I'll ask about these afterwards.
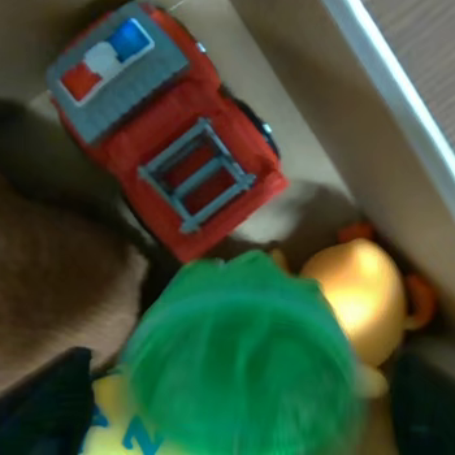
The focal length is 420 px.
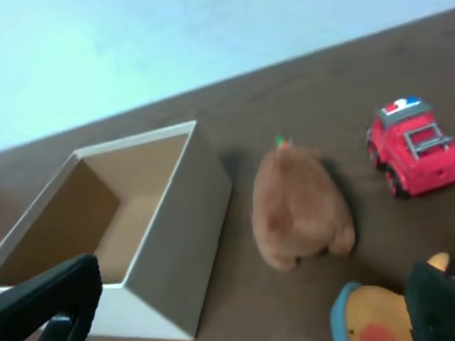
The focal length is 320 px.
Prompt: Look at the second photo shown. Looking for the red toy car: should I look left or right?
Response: Right.

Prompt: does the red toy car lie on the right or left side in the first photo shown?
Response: Left.

